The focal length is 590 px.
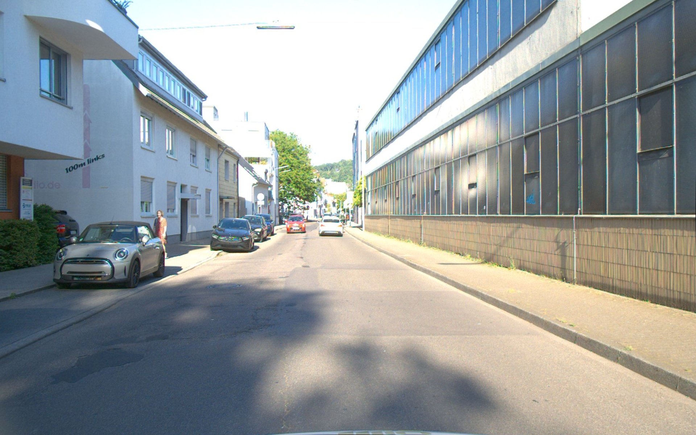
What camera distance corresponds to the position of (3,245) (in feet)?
49.5

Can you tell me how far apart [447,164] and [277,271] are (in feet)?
29.3

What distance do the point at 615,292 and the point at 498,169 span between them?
6.86 meters

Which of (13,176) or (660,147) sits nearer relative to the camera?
(660,147)

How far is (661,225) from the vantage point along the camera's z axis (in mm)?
9027

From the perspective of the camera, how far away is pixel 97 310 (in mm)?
10469

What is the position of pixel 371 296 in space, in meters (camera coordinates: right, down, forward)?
(0.34, 1.52, 11.36)

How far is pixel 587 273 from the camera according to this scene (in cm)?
1140

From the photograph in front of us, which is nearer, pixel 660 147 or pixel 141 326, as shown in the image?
pixel 141 326

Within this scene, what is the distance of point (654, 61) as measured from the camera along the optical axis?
9314mm

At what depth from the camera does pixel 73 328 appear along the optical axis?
9.10 metres

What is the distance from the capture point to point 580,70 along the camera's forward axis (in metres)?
11.8

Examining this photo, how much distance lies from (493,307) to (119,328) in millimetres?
6163

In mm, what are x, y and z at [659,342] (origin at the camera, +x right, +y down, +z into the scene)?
(3502, 1396, 6706)

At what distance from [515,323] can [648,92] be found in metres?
4.24

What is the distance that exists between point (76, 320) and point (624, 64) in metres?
10.2

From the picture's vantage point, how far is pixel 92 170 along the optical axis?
2335 cm

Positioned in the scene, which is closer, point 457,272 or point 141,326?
point 141,326

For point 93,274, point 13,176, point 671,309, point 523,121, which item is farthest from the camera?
point 13,176

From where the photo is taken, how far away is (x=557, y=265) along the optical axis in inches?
502

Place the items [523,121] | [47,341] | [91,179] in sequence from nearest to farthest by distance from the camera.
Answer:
[47,341]
[523,121]
[91,179]

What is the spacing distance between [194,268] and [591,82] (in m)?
13.1

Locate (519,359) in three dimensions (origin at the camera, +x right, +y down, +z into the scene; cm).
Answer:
(185, 155, 652)
